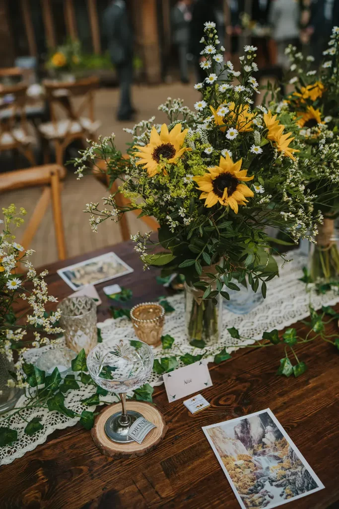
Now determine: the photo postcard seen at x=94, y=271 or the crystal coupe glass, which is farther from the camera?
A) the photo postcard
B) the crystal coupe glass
A
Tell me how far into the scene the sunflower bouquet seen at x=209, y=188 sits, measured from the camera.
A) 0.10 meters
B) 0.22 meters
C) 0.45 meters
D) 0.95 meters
D
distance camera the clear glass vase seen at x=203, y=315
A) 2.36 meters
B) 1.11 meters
B
